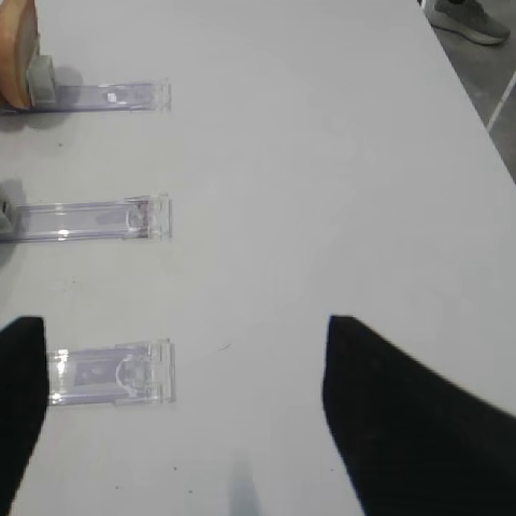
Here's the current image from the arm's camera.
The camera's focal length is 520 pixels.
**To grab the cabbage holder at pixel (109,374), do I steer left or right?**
From what I can see, left.

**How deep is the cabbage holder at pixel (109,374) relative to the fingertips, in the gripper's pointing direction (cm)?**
That'd be 17.3 centimetres.

